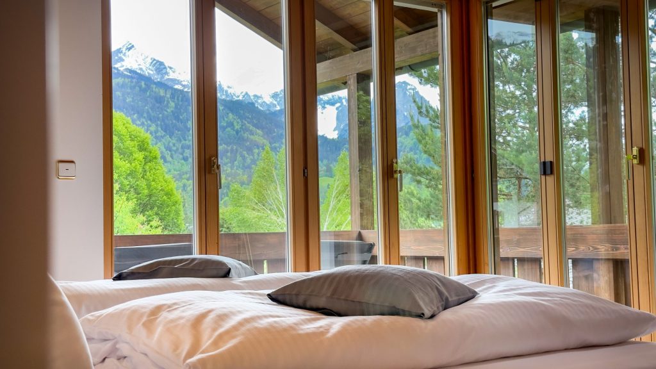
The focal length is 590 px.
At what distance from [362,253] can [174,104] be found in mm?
1462

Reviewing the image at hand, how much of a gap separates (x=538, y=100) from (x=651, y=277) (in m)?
1.23

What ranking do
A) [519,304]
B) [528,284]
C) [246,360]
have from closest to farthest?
1. [246,360]
2. [519,304]
3. [528,284]

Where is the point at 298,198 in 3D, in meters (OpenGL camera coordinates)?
(-0.17, -0.09, -3.50)

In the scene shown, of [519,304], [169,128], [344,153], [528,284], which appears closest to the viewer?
[519,304]

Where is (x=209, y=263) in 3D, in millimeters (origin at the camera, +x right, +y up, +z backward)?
(-445, -296, -2197)

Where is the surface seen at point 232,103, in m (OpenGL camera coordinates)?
(-0.54, 0.46, -3.30)

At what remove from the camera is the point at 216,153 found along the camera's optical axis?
3.20m

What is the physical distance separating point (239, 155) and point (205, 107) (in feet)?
1.07

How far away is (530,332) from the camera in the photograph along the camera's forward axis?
131cm

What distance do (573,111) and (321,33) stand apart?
5.24 ft

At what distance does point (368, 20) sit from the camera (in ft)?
12.6

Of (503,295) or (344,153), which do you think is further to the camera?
(344,153)

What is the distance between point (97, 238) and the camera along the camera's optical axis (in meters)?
2.77

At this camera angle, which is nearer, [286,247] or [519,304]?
[519,304]

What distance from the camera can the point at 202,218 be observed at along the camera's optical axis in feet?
10.3

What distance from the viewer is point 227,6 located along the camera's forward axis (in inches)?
130

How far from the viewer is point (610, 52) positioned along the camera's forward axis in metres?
3.33

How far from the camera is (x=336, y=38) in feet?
12.2

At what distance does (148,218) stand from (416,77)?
79.6 inches

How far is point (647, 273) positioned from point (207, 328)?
2.86 m

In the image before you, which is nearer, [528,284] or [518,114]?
[528,284]

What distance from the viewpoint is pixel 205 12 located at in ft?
10.5
